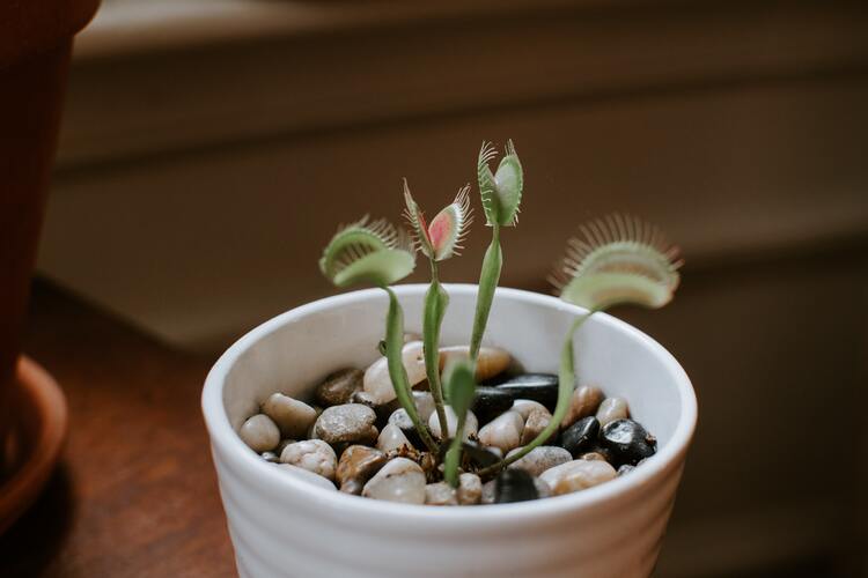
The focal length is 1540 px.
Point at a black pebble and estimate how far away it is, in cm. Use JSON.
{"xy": [532, 388], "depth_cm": 38.7}
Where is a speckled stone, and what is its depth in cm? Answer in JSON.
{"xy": [576, 475], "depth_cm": 34.4}
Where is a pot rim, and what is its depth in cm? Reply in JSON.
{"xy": [431, 512], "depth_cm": 30.4}
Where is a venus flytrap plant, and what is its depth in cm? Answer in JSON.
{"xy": [604, 287], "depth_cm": 33.4}
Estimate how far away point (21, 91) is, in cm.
40.4
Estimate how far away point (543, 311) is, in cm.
38.8
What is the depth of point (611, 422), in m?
0.37
